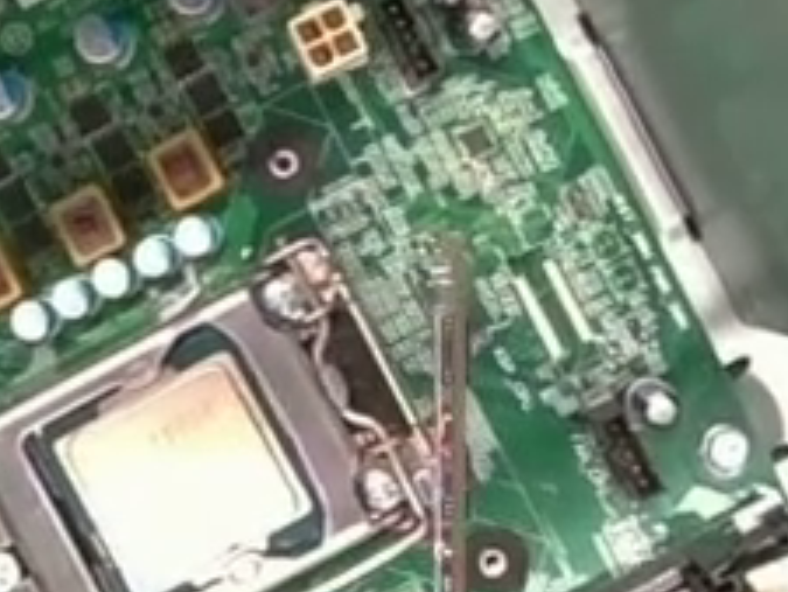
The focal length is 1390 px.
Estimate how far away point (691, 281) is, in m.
0.243
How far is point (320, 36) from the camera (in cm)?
22.6
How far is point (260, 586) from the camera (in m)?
0.226
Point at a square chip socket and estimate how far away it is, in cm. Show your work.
Location: (169, 492)
Edges: (21, 561), (386, 368)
Apparent span = √((386 - 21)² + (561 - 368)²) = 413 px
Actual span ≈ 6.7 cm
Distance = focal length · actual span / apparent span = 1390 · 6.7 / 413 = 22.5 cm
